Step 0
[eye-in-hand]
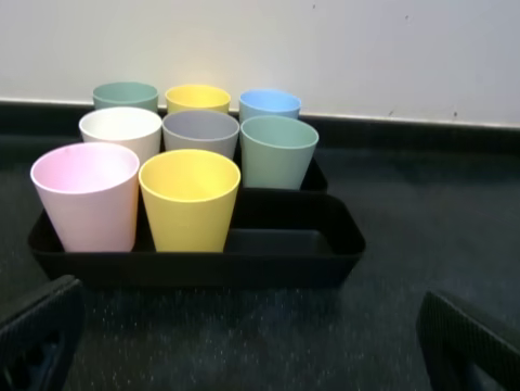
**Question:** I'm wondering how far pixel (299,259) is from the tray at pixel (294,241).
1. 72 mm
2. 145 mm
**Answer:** 1.

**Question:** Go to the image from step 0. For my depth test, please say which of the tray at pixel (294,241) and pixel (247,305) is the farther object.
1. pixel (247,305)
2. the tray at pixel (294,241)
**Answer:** 2.

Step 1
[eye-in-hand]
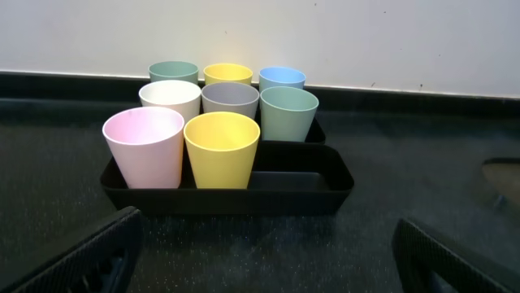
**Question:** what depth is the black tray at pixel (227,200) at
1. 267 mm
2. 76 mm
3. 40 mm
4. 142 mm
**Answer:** 1.

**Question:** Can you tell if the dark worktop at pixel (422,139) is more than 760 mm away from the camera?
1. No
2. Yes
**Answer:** 1.

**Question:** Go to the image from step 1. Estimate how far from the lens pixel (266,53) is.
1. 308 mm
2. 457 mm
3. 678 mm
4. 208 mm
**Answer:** 2.

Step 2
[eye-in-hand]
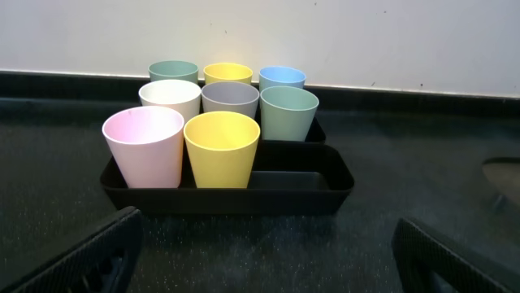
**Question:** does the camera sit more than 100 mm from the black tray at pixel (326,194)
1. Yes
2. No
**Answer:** 1.

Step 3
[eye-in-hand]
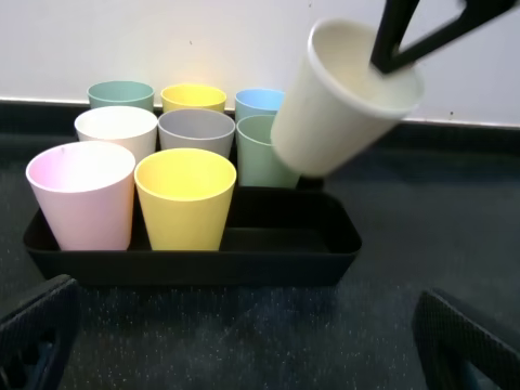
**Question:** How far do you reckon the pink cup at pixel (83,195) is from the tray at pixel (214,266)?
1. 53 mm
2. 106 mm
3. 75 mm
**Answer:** 2.

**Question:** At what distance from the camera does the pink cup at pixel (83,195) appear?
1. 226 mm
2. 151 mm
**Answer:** 1.

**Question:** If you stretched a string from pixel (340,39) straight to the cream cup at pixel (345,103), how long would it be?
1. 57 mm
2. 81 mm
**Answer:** 1.

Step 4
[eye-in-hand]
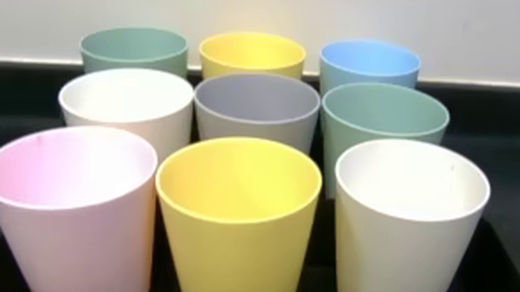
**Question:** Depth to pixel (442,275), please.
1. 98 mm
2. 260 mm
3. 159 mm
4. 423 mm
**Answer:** 2.

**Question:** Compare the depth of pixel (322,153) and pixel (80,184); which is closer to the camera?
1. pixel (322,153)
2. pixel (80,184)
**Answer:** 2.

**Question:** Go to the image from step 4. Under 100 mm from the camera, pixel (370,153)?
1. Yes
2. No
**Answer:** 2.

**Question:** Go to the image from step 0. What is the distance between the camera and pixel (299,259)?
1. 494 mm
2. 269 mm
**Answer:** 2.

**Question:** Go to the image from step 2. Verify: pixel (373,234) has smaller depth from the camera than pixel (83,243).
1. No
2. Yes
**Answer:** 1.

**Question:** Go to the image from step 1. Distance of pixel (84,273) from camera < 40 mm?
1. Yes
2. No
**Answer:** 2.

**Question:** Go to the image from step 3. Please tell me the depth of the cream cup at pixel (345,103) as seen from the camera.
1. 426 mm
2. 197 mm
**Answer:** 2.

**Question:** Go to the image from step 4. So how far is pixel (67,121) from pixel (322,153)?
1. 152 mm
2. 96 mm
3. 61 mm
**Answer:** 1.

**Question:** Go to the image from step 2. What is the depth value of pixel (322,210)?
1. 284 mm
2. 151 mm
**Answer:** 1.

